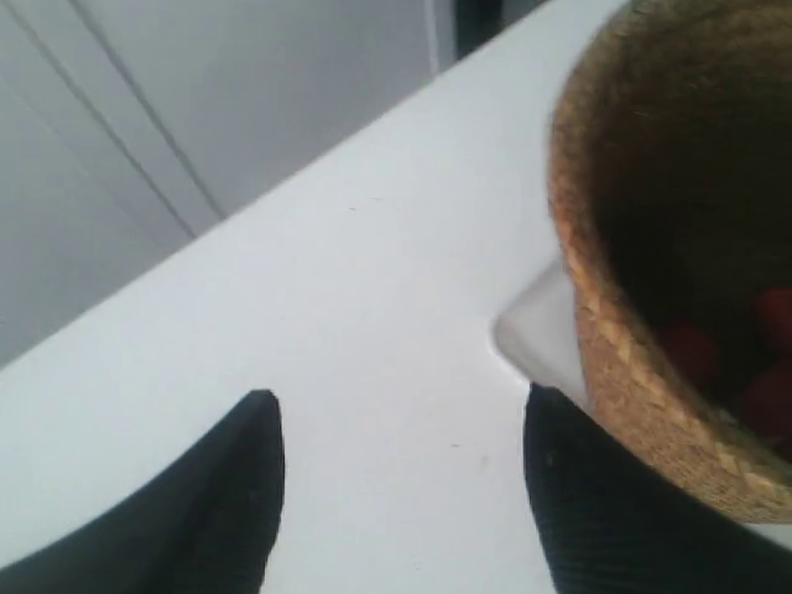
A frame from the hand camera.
Need the left-right offset of the basket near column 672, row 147 wrt the fingertips.
Options: left: 16.7 centimeters | right: 16.7 centimeters

right: 16.7 centimeters

Along the line the hand is pointing, how far ahead of the fingertips does the basket lie?
Options: 27.4 centimeters | 16.1 centimeters

27.4 centimeters

